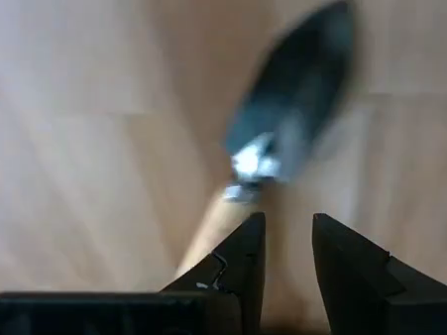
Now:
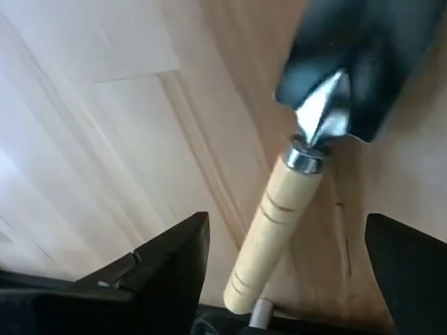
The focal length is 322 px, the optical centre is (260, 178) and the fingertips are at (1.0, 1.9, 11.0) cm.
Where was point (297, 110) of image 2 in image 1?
[234, 156]
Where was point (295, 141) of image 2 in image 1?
[231, 179]
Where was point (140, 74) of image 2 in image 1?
[106, 114]
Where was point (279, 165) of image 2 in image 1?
[220, 196]
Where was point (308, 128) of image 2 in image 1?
[243, 169]
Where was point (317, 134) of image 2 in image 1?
[253, 174]
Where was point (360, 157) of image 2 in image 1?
[280, 195]
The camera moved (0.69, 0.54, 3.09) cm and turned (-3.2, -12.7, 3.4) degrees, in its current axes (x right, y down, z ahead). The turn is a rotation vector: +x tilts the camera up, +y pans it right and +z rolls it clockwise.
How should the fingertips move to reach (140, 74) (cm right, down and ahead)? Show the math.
In image 1: (106, 114)
Lens distortion: small
Without the rotation = (106, 114) rotated by (3.2, 12.7, -3.4) degrees = (182, 107)
Shift in x = 182 - 140 = 42 px
Pixels from centre = 182 - 260 = -78 px
Depth = (focal length * move right - pixels from centre * move ahead) / shift = (322 * 0.69 - (-78) * 3.09) / 42 = (222.18 - (-241.02)) / 42 = 463.2 / 42 = 11.0 cm
Right of the camera = (x - centre x) * depth / focal length = (140 - 260) * 11.0 / 322 = -4.1 cm
Down from the camera = (y - centre y) * depth / focal length = (74 - 178) * 11.0 / 322 = -3.6 cm
From the fingertips = (right, down, depth) - fingertips = (-4.1, -3.6, 11.0) - (1.0, 1.9, 11.0) = (-5.1, -5.5, 0.0) cm
Between the fingers? no
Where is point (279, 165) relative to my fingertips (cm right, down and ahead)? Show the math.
In image 1: (220, 196)
Lens distortion: small, but there's too little parallax to triangulate reliably
Depth: about 11.1 cm
Right of the camera = (x - centre x) * depth / focal length = (279 - 260) * 11.1 / 322 = 0.7 cm
Down from the camera = (y - centre y) * depth / focal length = (165 - 178) * 11.1 / 322 = -0.4 cm
From the fingertips = (right, down, depth) - fingertips = (0.7, -0.4, 11.1) - (1.0, 1.9, 11.0) = (-0.3, -2.3, 0.1) cm
Between the fingers? no
